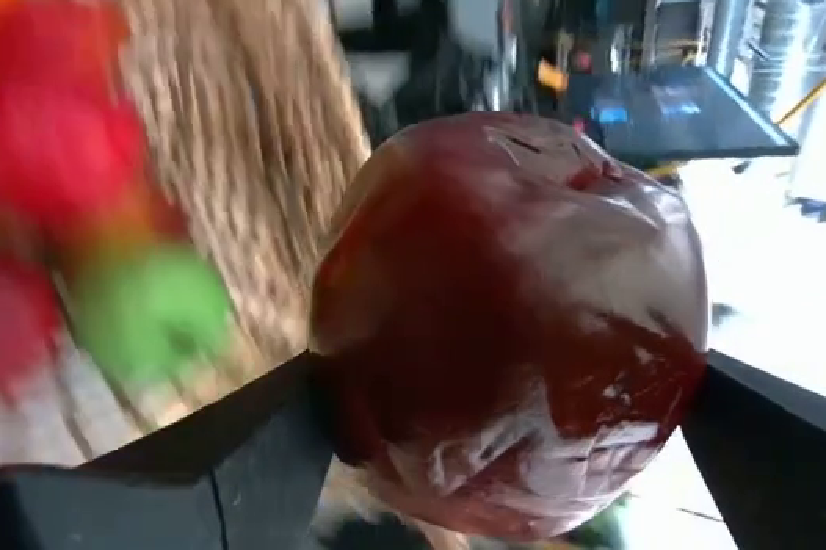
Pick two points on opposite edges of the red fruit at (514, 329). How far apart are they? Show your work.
True size ≈ 6.8 cm
Endpoints: (324, 258), (689, 395)
Apparent size = √((689 − 324)² + (395 − 258)²) = 390 px
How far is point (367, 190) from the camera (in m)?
0.089
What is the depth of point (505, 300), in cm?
7.6
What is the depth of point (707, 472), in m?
0.091
